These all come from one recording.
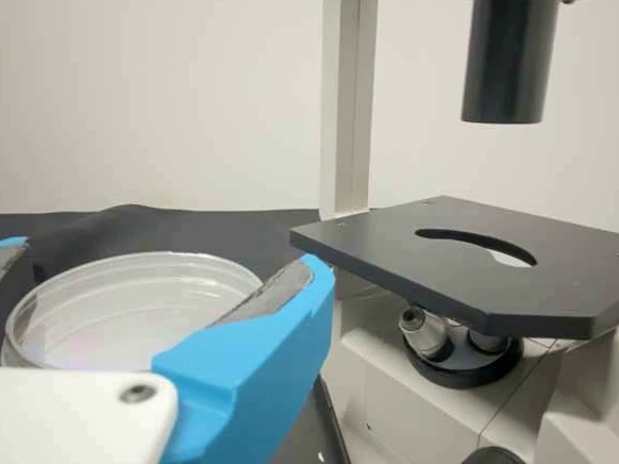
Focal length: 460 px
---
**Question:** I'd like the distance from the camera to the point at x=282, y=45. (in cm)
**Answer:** 104.6 centimetres

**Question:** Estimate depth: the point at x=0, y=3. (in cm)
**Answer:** 100.2 centimetres

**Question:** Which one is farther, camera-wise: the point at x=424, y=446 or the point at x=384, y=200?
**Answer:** the point at x=384, y=200

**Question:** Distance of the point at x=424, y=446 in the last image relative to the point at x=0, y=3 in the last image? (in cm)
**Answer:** 119.8 centimetres

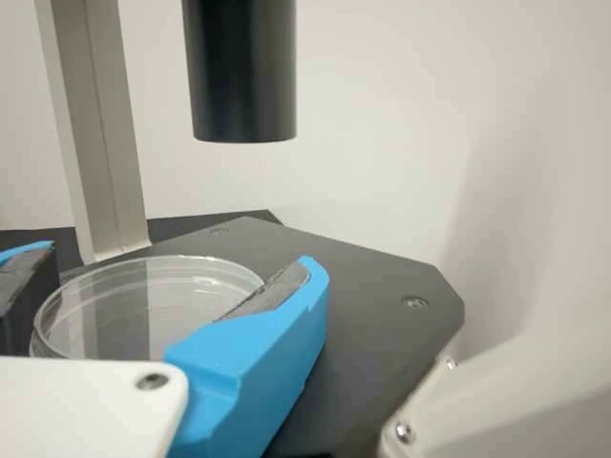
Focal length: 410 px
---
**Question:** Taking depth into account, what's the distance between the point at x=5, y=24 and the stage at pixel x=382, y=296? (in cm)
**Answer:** 98.0 centimetres

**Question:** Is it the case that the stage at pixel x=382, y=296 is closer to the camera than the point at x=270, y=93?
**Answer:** no

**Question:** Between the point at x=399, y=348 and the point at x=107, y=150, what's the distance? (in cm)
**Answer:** 22.6 centimetres

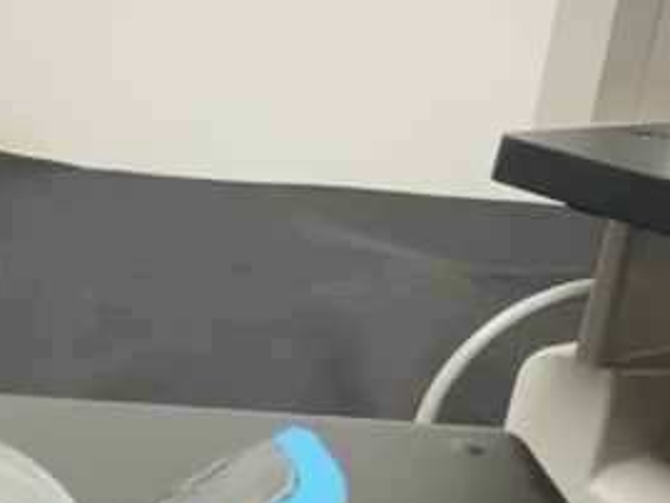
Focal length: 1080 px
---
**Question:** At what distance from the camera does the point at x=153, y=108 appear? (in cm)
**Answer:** 108.6 centimetres

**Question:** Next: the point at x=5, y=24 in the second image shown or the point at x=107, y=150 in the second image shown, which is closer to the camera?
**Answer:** the point at x=107, y=150 in the second image shown

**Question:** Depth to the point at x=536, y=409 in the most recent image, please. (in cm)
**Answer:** 32.7 centimetres

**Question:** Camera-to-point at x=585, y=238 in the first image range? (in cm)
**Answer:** 31.6 centimetres

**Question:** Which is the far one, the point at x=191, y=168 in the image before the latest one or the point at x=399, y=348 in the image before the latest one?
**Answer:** the point at x=191, y=168 in the image before the latest one

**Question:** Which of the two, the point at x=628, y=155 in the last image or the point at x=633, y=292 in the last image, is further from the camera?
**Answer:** the point at x=633, y=292 in the last image

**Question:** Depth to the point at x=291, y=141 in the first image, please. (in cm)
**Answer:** 111.5 centimetres

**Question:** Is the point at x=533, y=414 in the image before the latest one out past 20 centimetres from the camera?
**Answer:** no

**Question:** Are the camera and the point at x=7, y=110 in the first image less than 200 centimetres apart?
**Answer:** yes

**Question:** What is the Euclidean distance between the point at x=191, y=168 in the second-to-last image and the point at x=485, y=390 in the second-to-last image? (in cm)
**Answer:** 94.5 centimetres

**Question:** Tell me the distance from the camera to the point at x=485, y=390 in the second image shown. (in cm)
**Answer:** 13.1 centimetres

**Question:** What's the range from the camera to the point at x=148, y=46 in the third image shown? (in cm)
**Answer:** 106.6 centimetres

